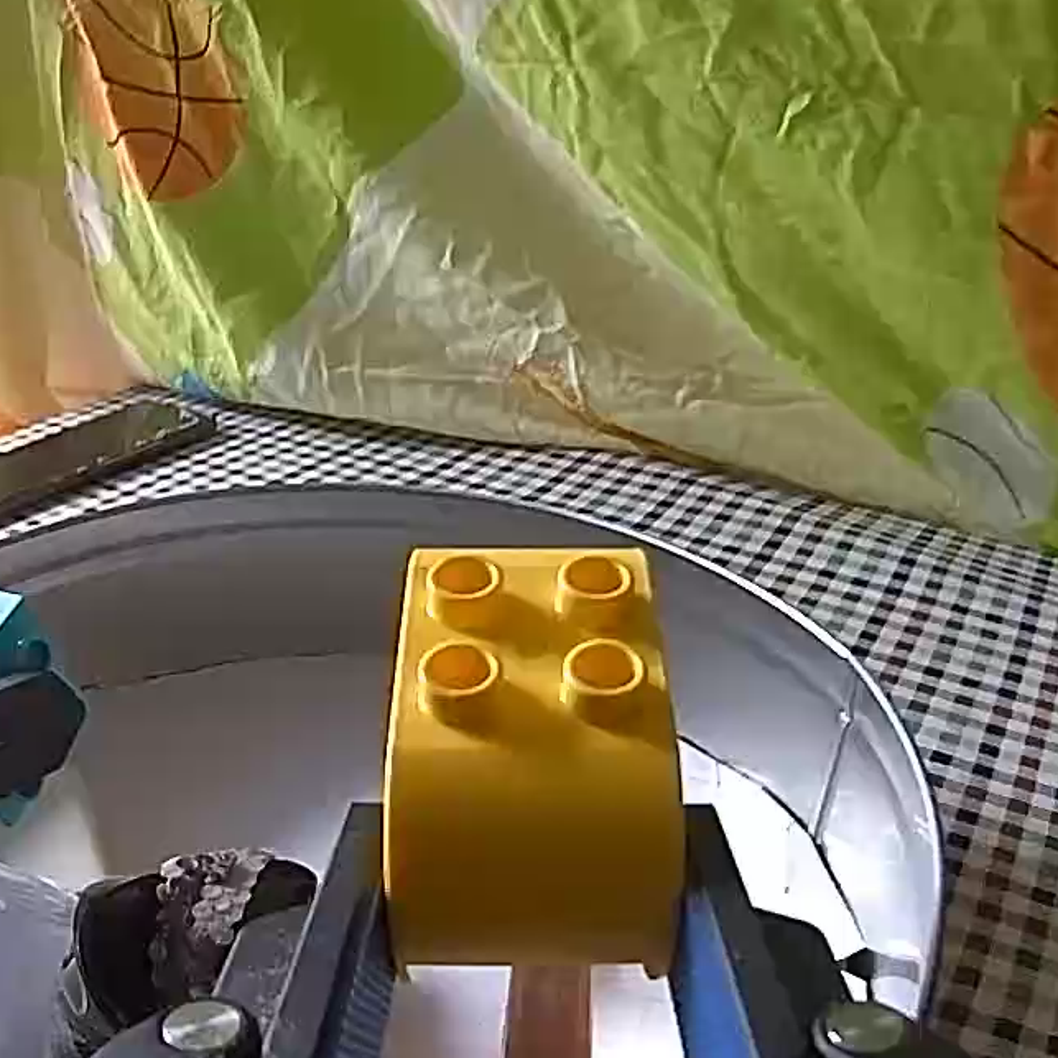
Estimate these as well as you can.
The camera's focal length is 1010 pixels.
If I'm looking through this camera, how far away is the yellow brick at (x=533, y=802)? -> 4.1 inches
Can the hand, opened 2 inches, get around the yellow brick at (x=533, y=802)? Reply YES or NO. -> YES
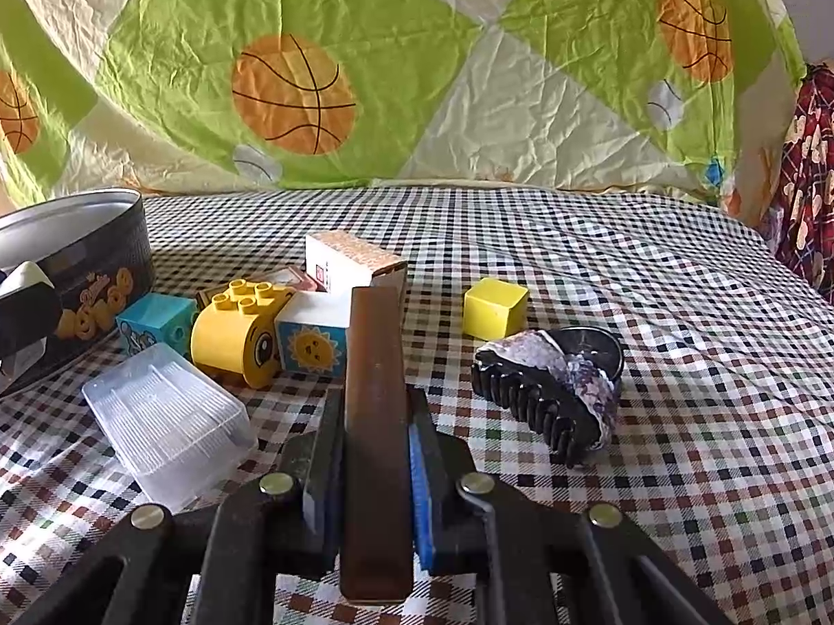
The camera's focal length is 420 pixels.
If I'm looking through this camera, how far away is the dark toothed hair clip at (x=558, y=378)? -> 6.2 inches
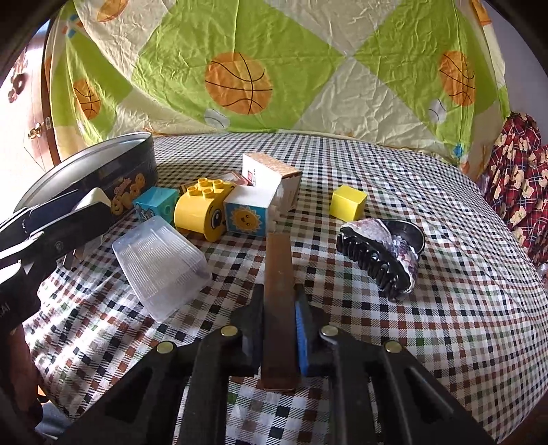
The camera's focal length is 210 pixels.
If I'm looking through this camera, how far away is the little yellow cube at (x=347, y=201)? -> 7.5 inches
